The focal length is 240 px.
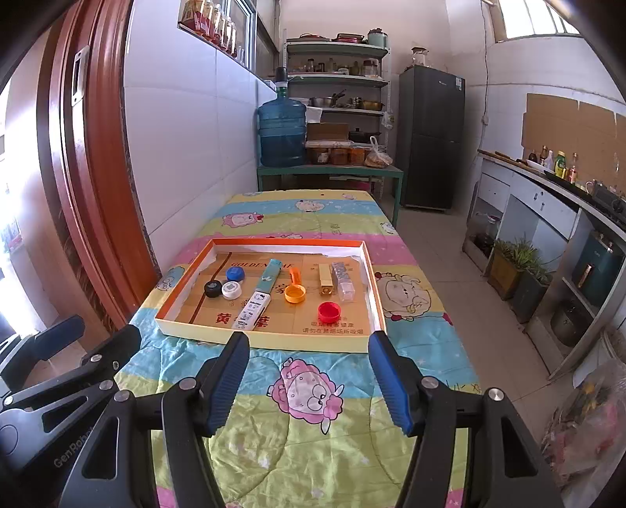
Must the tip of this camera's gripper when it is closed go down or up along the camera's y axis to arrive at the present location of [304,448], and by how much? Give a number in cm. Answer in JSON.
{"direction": "down", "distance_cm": 12.9}

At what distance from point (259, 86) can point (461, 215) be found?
86.38 inches

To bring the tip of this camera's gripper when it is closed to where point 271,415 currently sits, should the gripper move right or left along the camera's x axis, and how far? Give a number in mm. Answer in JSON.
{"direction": "left", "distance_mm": 41}

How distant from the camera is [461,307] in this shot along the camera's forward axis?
3.501 ft

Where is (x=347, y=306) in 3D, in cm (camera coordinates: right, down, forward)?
(5.2, 4.8, 34.3)

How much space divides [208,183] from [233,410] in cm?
64.4

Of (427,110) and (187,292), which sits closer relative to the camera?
(187,292)

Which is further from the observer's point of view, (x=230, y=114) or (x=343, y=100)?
(x=343, y=100)

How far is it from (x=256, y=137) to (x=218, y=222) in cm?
82.0

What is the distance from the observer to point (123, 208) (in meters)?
0.309

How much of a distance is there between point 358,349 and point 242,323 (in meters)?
0.149

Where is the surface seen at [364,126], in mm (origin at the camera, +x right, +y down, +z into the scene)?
(566, -1536, 2142)

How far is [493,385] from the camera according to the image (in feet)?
2.229

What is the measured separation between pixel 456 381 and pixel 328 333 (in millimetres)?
178

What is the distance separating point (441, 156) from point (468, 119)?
568 mm

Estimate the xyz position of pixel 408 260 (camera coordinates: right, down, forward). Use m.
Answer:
(0.195, -0.026, 0.453)

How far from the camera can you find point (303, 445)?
18.5 centimetres

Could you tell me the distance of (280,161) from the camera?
1.230 metres

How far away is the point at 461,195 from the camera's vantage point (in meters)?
2.054

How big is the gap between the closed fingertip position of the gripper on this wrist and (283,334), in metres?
0.141

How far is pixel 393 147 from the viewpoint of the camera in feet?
7.048

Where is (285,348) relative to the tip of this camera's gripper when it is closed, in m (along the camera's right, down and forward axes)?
(-0.032, 0.054, 0.147)

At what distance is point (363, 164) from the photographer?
126.0 cm

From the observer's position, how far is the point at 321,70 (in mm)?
1793

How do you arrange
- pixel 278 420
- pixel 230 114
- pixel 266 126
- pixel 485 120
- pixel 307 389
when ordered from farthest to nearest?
pixel 485 120 > pixel 266 126 > pixel 230 114 > pixel 307 389 > pixel 278 420

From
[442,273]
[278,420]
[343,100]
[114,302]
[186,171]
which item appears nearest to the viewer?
[278,420]
